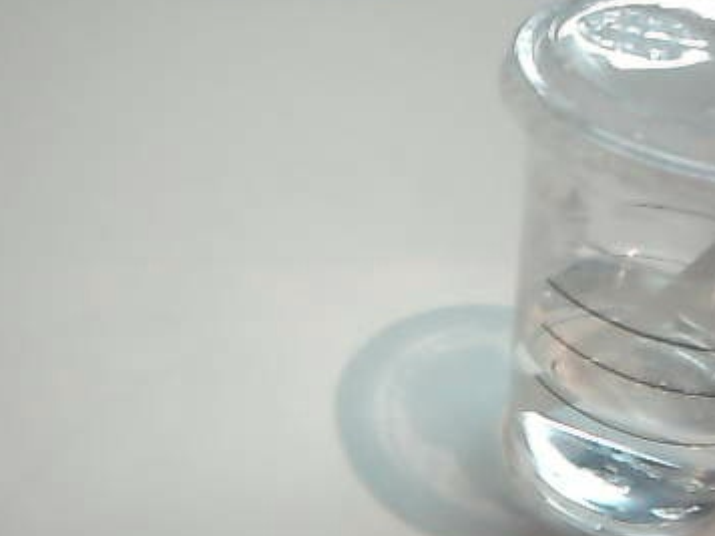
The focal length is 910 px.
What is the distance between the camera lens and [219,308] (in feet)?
1.064

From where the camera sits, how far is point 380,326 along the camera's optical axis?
320mm

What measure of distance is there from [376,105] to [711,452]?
26.7 cm

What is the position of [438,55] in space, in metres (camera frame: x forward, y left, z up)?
(0.496, -0.043, 0.115)

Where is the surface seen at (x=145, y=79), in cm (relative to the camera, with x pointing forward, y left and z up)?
(46.6, 11.0, 9.8)

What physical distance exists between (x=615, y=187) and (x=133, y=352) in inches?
7.18

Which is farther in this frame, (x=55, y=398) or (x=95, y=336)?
(x=95, y=336)

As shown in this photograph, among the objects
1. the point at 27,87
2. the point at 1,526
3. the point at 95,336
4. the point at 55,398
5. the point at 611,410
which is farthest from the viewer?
the point at 27,87

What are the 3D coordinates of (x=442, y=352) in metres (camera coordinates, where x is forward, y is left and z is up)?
(0.311, -0.029, -0.029)

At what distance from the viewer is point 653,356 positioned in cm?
20.6

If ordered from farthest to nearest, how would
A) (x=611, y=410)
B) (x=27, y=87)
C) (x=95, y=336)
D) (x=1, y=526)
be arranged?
1. (x=27, y=87)
2. (x=95, y=336)
3. (x=1, y=526)
4. (x=611, y=410)

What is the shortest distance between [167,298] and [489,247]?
12.5cm

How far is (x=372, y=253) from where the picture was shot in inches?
13.93

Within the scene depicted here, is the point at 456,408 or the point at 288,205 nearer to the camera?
the point at 456,408

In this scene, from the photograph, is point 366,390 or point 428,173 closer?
point 366,390

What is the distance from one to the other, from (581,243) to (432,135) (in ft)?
0.775

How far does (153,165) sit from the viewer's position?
0.400 metres

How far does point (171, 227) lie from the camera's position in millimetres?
364

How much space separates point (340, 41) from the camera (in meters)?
0.510

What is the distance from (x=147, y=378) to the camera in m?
0.295

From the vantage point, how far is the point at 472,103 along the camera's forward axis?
45.4cm

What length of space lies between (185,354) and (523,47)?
0.158m

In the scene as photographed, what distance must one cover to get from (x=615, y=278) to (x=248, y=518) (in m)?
0.123
